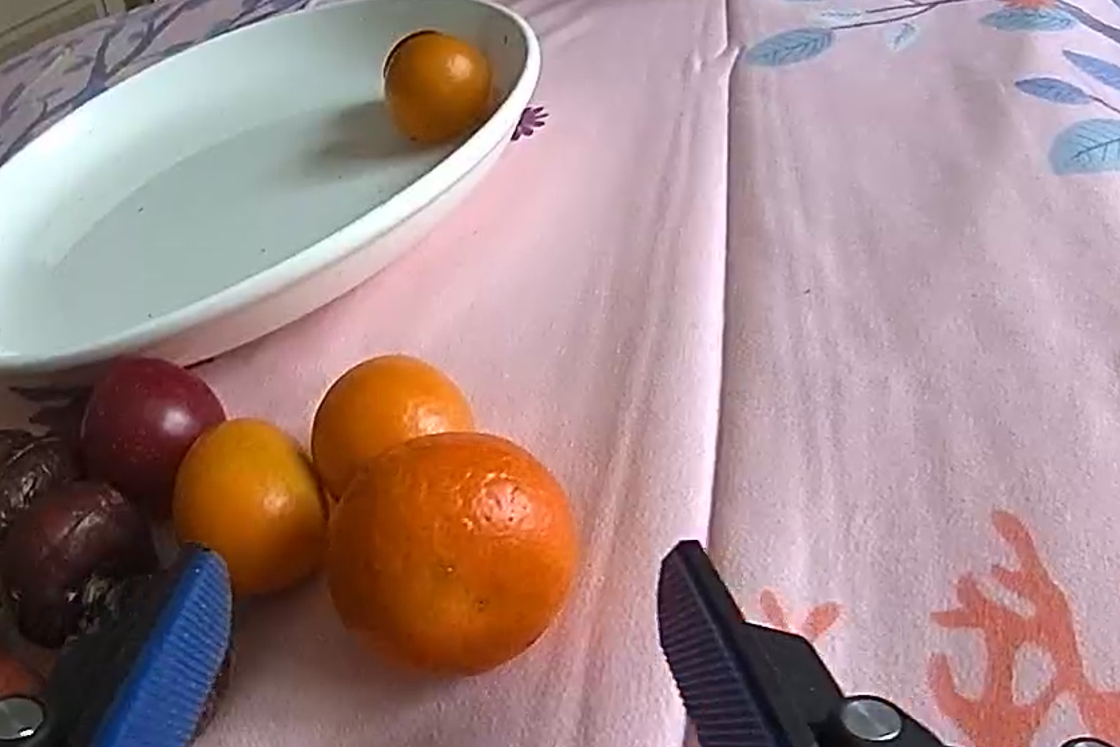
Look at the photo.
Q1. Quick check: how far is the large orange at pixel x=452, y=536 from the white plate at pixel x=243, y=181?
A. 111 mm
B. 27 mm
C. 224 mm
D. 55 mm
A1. C

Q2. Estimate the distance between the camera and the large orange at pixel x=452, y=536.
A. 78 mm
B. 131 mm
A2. B

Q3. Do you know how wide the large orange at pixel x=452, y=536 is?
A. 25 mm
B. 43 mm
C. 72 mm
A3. B

